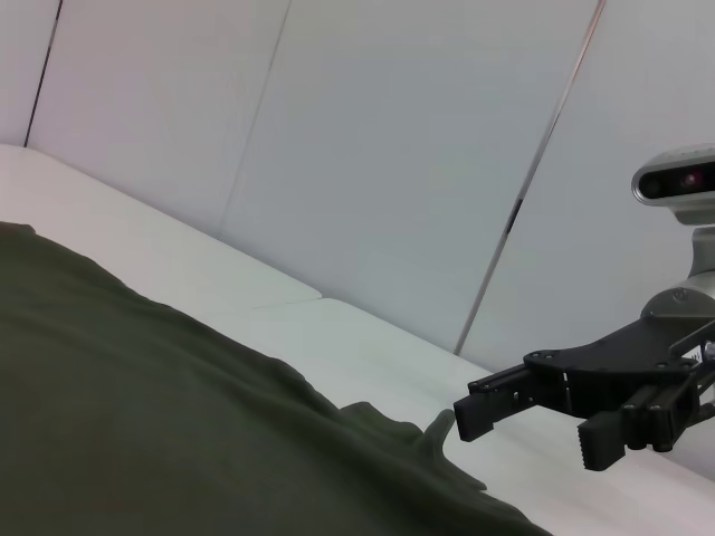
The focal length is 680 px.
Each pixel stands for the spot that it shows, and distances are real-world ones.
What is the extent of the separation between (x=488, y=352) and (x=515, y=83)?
0.322 m

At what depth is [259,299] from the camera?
0.770 metres

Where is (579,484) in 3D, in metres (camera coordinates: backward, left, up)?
(-0.580, -0.194, -0.179)

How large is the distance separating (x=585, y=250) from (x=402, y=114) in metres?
0.278

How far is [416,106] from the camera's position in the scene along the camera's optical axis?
2.789ft

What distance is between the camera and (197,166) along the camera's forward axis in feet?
3.267

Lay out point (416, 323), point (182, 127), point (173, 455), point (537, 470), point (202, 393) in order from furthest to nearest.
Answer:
point (182, 127) > point (416, 323) > point (537, 470) > point (202, 393) > point (173, 455)

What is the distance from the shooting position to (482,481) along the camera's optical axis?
520 millimetres

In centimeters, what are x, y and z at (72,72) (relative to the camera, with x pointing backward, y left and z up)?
(-107.0, 43.2, 31.3)

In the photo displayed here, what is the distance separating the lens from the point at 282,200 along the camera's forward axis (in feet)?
3.085

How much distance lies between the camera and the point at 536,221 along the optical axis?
2.624 feet

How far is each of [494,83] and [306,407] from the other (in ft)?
1.601

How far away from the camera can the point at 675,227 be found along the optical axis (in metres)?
0.742

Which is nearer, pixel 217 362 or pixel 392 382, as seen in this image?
pixel 217 362

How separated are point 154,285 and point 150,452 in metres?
0.322

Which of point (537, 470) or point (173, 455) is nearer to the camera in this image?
point (173, 455)

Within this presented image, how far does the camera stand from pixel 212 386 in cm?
50.5

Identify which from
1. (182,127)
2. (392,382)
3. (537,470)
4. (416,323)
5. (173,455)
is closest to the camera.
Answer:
(173,455)

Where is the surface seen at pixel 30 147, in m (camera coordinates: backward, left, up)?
(-1.111, 0.515, 0.202)

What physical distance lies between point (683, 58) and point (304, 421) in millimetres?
564

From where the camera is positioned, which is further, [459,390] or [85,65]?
[85,65]

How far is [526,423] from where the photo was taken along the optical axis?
0.682m

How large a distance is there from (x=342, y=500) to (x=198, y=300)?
0.331 meters
